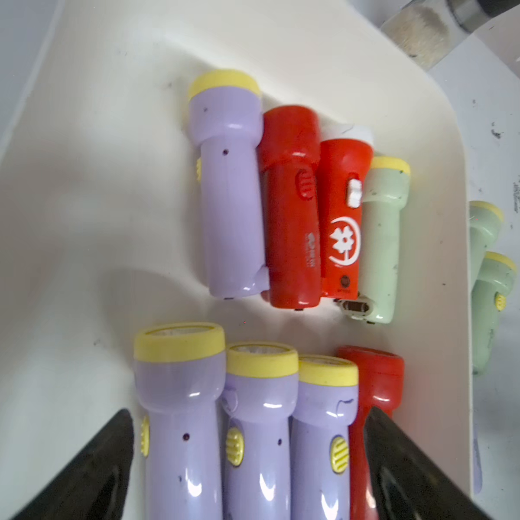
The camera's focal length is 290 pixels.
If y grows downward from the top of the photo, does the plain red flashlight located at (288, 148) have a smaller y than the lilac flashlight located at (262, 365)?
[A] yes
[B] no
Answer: A
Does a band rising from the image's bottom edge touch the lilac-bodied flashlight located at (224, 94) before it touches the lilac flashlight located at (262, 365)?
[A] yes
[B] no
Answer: B
